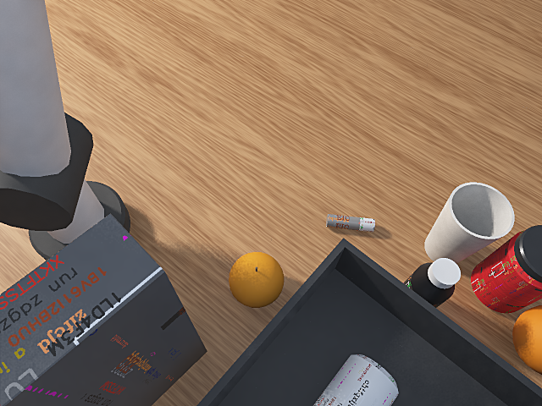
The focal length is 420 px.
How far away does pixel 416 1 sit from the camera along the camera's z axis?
2.783ft

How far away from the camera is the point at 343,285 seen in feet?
1.808

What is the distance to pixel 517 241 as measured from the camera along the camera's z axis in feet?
1.539

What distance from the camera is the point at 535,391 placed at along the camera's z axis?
0.429 metres

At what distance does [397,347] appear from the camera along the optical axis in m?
0.515

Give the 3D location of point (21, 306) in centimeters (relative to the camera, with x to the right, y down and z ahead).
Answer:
(-14.9, 6.2, 25.3)

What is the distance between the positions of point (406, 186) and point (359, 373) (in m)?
0.298

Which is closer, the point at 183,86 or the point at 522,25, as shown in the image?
the point at 183,86

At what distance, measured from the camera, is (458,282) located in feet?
1.841

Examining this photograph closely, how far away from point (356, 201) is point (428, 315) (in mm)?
200

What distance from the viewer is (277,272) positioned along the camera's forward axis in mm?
503

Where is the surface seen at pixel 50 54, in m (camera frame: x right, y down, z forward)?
(-0.164, -0.111, 0.316)

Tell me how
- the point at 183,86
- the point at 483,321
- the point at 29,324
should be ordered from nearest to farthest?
1. the point at 29,324
2. the point at 483,321
3. the point at 183,86

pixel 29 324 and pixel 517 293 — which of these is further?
pixel 517 293

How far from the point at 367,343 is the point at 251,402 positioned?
0.154 m

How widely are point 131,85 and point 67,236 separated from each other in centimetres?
31.2

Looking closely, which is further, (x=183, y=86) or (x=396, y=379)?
(x=183, y=86)

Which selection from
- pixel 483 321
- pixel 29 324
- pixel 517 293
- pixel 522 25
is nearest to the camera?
pixel 29 324

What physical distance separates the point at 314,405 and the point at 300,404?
40 millimetres

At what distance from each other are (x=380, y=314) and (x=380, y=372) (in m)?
0.103

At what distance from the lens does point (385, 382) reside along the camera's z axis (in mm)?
439

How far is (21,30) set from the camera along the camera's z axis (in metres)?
0.270

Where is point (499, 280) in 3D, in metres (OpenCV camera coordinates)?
(0.266, 0.090, 0.495)
